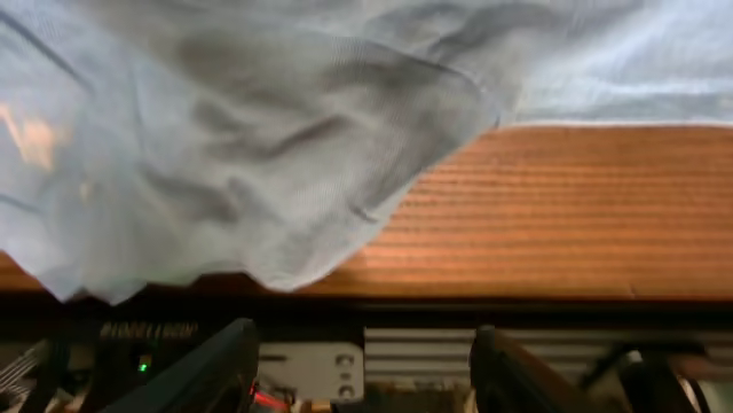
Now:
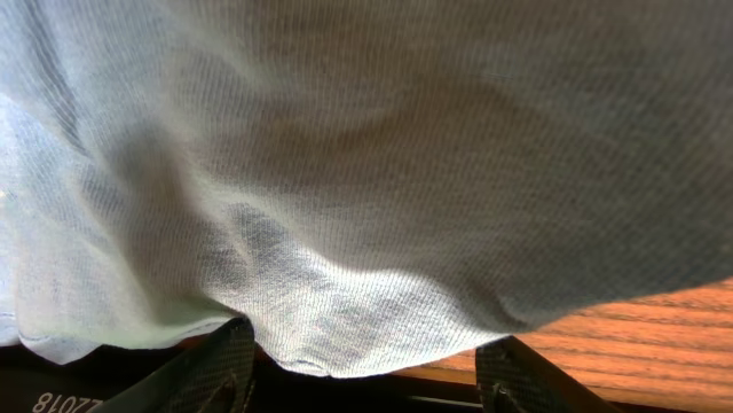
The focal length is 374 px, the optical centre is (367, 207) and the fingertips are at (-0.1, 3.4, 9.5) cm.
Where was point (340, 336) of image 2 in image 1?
[294, 253]
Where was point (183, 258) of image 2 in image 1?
[200, 213]
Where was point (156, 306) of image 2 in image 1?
[183, 251]
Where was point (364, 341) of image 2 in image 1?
[307, 252]
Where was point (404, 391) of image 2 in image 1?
[353, 302]
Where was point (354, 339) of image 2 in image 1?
[301, 253]
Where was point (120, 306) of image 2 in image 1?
[161, 254]
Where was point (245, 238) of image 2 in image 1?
[236, 195]
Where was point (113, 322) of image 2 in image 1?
[156, 266]
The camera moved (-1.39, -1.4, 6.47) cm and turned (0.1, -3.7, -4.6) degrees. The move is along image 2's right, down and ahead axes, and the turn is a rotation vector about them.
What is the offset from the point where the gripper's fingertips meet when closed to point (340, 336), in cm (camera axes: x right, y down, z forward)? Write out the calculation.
Same point in image 1: (294, 253)
Lens distortion: small
Corrected for the turn = (294, 253) rotated by (-0.1, 3.7, 4.6) degrees = (315, 248)
Parallax in y = 248 − 336 = -88 px
Pixels from centre = 248 − 207 = 41 px
Depth = (focal length × move down − pixels from centre × move ahead) / parallax = (374 × (-1.4) − 41 × 6.47) / (-88) = (-523.6 − 265.27) / (-88) = -788.87 / (-88) = 9.0 cm
Right of the camera = (x − centre x) × depth / focal length = (340 − 367) × 9.0 / 374 = -0.6 cm
Down from the camera = (y − centre y) × depth / focal length = (336 − 207) × 9.0 / 374 = 3.1 cm
Offset = (right, down, depth) − fingertips = (-0.6, 3.1, 9.0) − (-0.1, 3.4, 9.5) = (-0.5, -0.3, -0.5) cm
If I closed now, would that point be between the fingertips? yes
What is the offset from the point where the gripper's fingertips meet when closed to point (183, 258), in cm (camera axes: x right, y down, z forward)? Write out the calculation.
Same point in image 1: (200, 213)
Lens distortion: small
Corrected for the turn = (200, 213) rotated by (-0.1, 3.7, 4.6) degrees = (228, 201)
Parallax in y = 201 − 258 = -57 px
Pixels from centre = 201 − 207 = -6 px
Depth = (focal length × move down − pixels from centre × move ahead) / parallax = (374 × (-1.4) − (-6) × 6.47) / (-57) = (-523.6 − (-38.82)) / (-57) = -484.78 / (-57) = 8.5 cm
Right of the camera = (x − centre x) × depth / focal length = (183 − 367) × 8.5 / 374 = -4.2 cm
Down from the camera = (y − centre y) × depth / focal length = (258 − 207) × 8.5 / 374 = 1.2 cm
Offset = (right, down, depth) − fingertips = (-4.2, 1.2, 8.5) − (-0.1, 3.4, 9.5) = (-4.1, -2.2, -1.0) cm
If I closed now, would that point be between the fingertips? no
